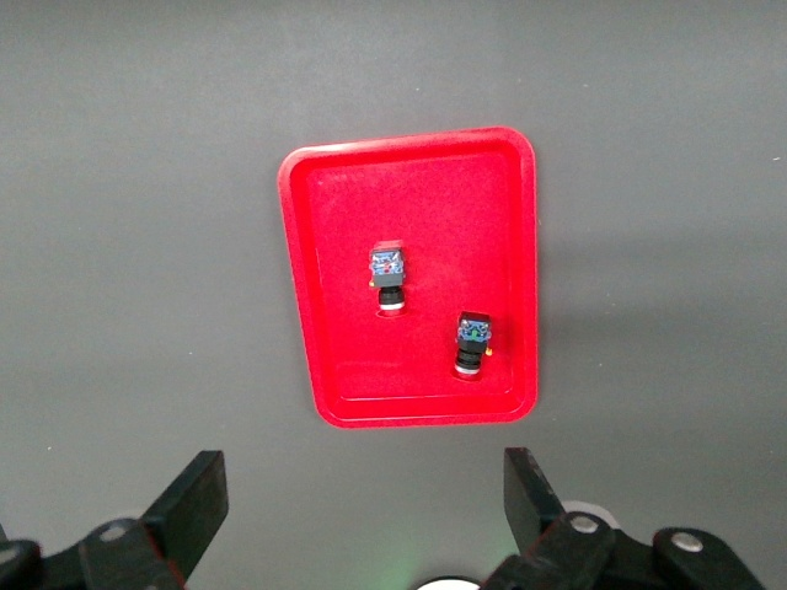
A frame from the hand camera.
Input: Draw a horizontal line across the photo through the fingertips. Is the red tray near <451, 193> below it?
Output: No.
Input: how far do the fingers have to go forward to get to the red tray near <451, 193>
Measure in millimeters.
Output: 367mm.
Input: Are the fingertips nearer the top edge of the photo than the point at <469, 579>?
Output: Yes.
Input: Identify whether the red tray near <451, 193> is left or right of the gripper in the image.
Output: Right, no doubt.
